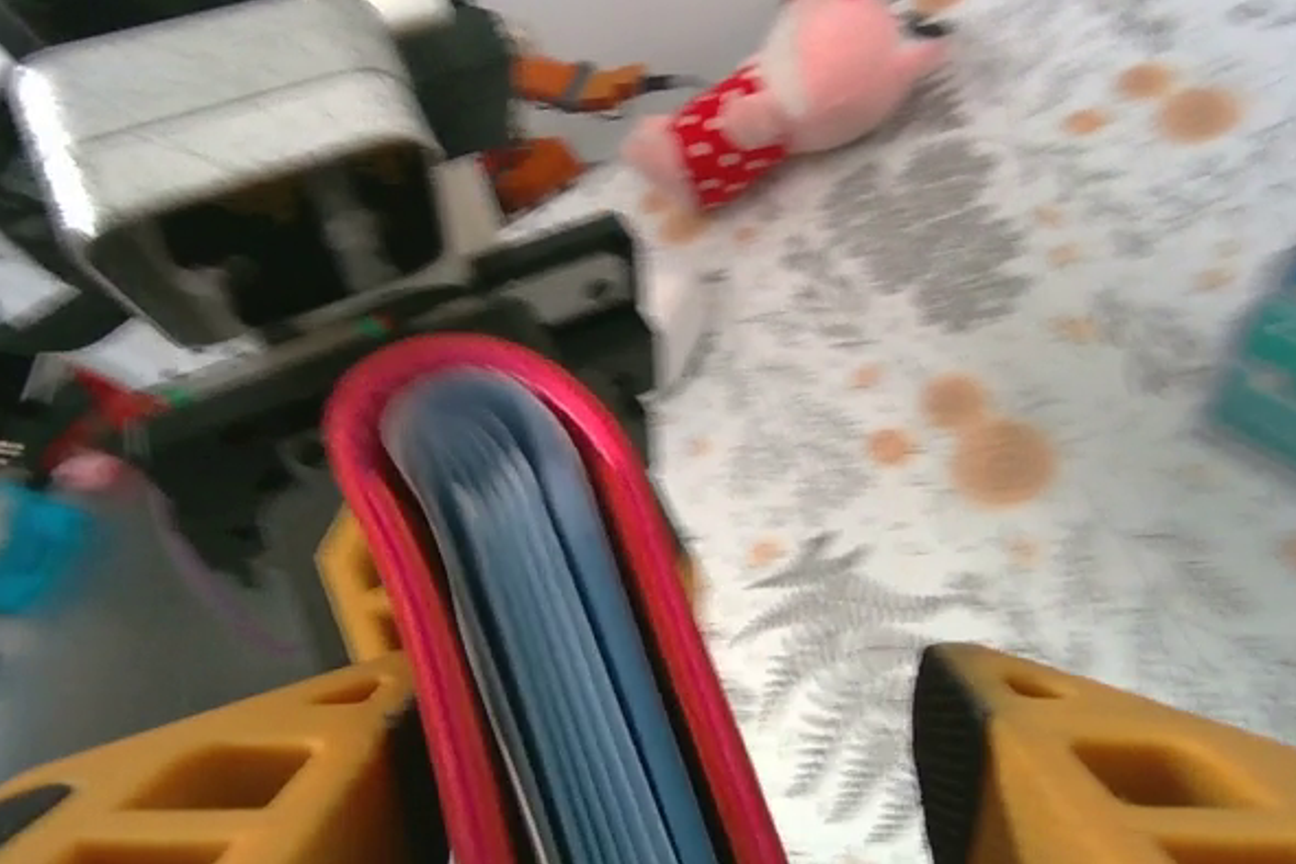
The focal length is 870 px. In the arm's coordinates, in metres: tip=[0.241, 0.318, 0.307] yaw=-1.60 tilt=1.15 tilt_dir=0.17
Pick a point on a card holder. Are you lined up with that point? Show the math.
Card holder: pixel (558, 619)
Where the gripper would land if it went straight down: (691, 690)
Error right in the image ≈ 0.000 m
Error up in the image ≈ -0.001 m
Image right, in the arm's axes = (cos(yaw), sin(yaw)) = (cos(-1.60), sin(-1.60)) = (-0.029, -1.000)
Image up, in the arm's axes = (-sin(yaw), cos(yaw)) = (1.000, -0.029)
Move = error right × image right + error up × image up = 0.000 × (-0.029, -1.000) + (-0.001) × (1.000, -0.029) = (-0.001, 0.000) m
New position = tip + move = (0.241, 0.318) + (-0.001, 0.000) = (0.240, 0.318) m
Distance to move = √((-0.001)² + 0.000²) = 0.001 m
Lined up (within 0.02 m)? 0.001 < 0.02, so yes
